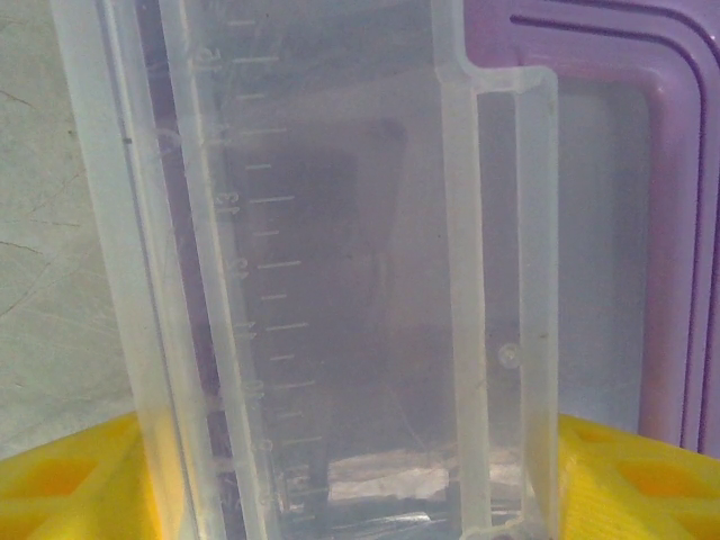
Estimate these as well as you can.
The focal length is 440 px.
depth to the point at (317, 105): 190 mm
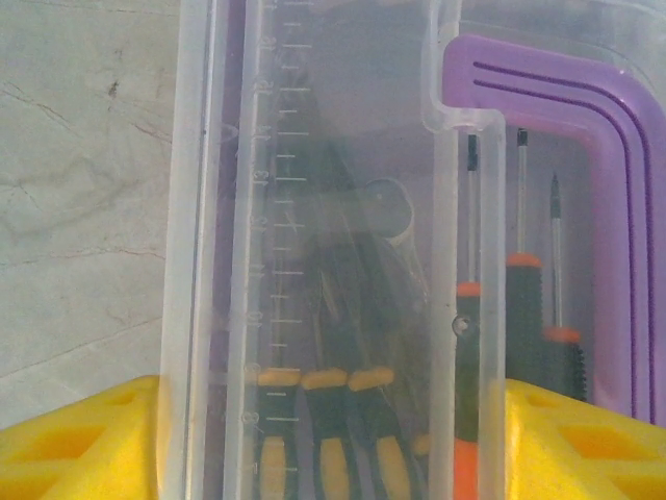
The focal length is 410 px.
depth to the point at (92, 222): 189 mm
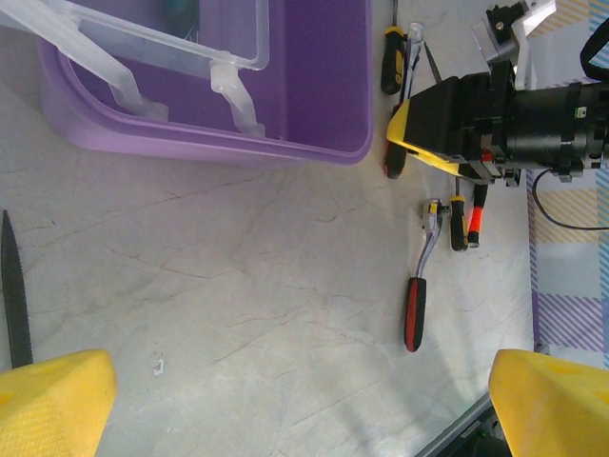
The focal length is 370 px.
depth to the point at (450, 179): 415 mm
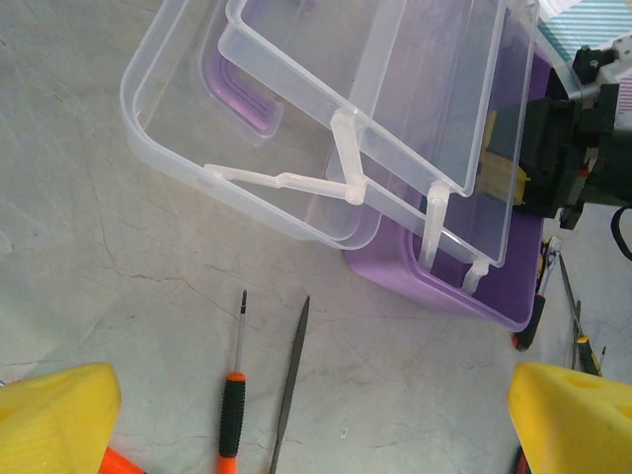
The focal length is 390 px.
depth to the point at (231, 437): 223 mm
